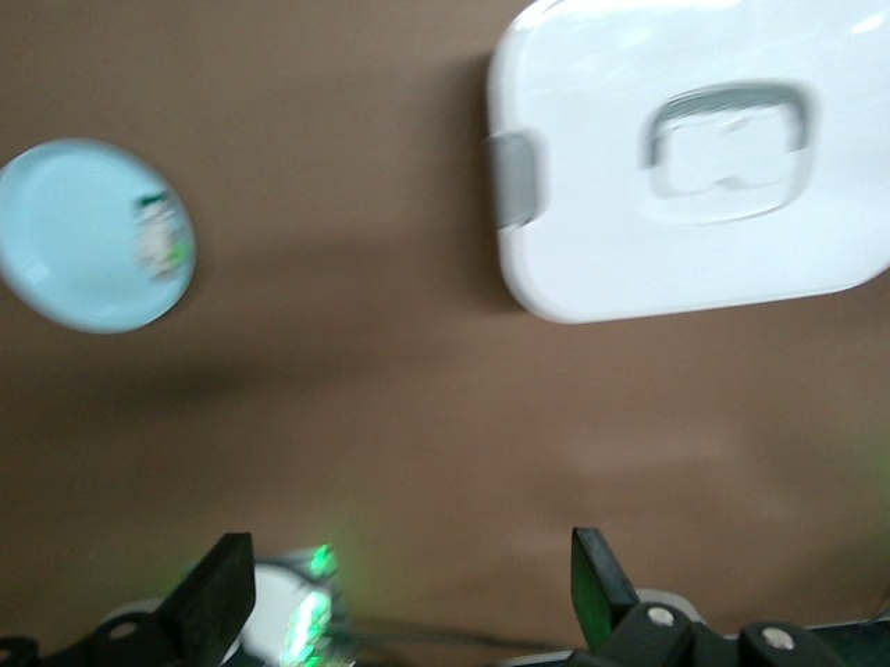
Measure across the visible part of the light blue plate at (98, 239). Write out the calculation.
Physical span ~ 19.3 cm
Opposite edges: (97, 142), (97, 331)
Apparent span = 331 - 142 = 189 px
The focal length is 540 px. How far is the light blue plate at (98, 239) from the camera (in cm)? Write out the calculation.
Distance = focal length * physical span / apparent span = 540 * 19.3 / 189 = 55.1 cm
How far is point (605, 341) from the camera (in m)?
0.613
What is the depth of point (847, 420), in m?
0.668
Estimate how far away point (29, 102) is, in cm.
49.3
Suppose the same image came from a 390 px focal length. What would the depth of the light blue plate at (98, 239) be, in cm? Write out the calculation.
Distance = focal length * physical span / apparent span = 390 * 19.3 / 189 = 39.8 cm
